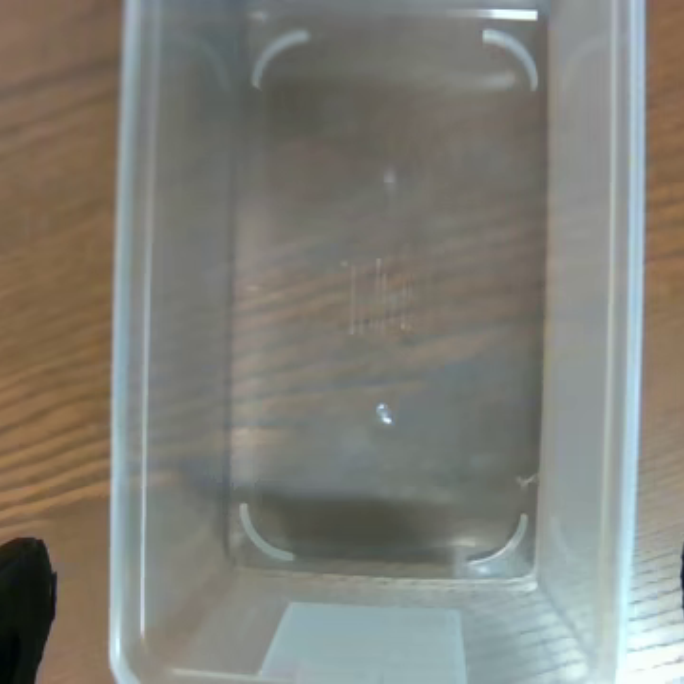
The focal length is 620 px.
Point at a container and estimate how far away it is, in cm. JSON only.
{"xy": [377, 306], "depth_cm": 31.8}
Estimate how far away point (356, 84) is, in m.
0.319
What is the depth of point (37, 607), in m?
0.090
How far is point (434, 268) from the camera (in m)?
0.317
